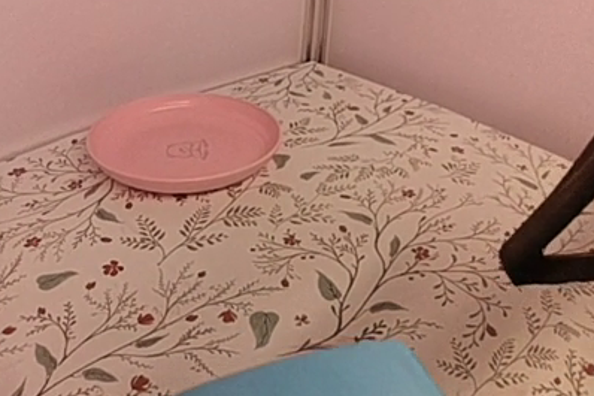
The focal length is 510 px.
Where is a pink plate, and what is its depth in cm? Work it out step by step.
Position in the image: (197, 141)
Edges: (88, 144), (279, 144)
Size in pixels = 279 - 88 = 191 px
Actual size ≈ 19.2 cm
Depth = focal length * actual size / size in pixels = 510 * 19.2 / 191 = 51.3 cm
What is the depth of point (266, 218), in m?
0.430
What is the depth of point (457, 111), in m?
0.714
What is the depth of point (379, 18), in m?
0.748
